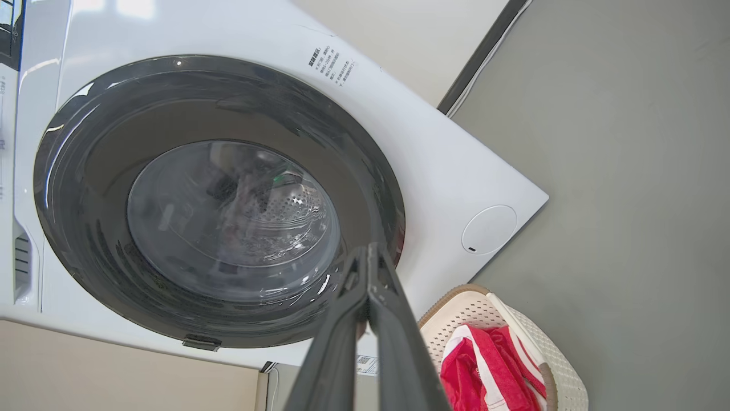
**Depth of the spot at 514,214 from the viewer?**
21.4 in

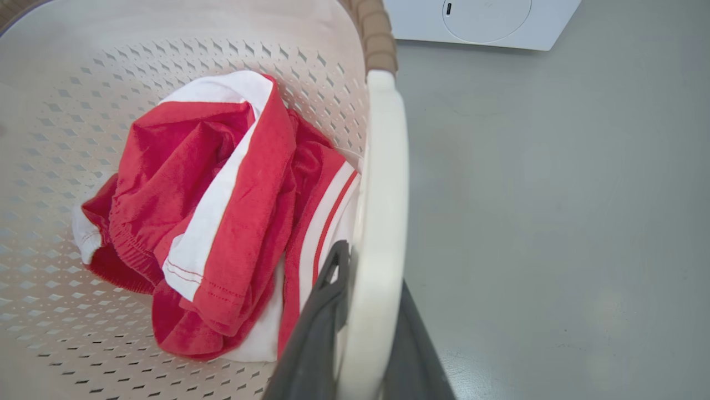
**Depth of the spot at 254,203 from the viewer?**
5.6 in

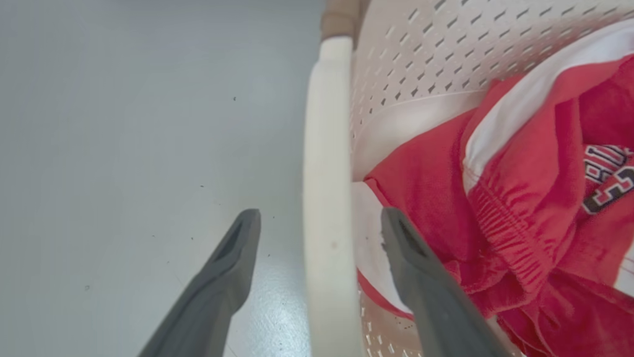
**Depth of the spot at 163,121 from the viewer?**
9.4 in

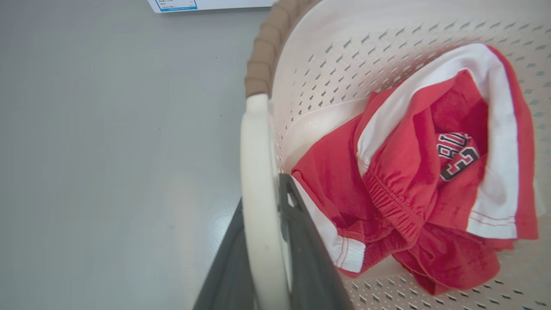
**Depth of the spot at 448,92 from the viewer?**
7.0 in

